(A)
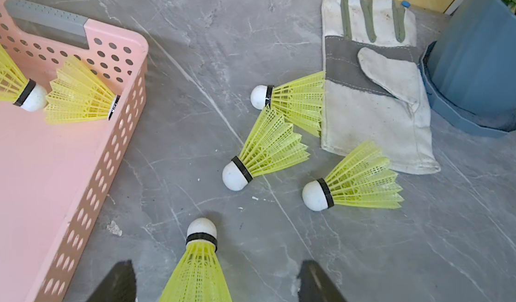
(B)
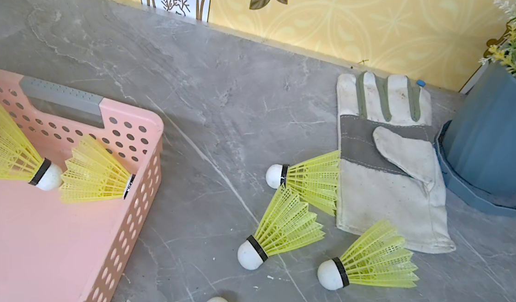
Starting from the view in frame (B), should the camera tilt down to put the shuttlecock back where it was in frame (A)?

Yes

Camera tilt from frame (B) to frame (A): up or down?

Down

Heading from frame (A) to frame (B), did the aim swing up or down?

Up

